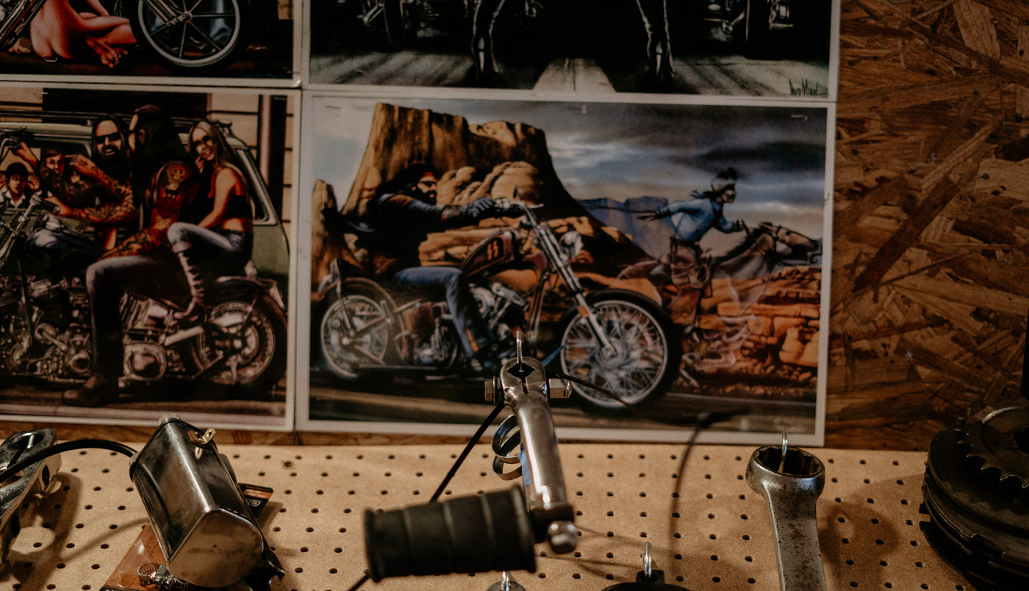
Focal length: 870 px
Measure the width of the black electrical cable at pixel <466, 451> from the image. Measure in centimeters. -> 0.6 centimetres
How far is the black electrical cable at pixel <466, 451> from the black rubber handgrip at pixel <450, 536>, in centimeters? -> 16.6 centimetres
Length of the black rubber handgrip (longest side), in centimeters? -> 10.5 centimetres
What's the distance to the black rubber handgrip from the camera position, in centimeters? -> 54.3 centimetres
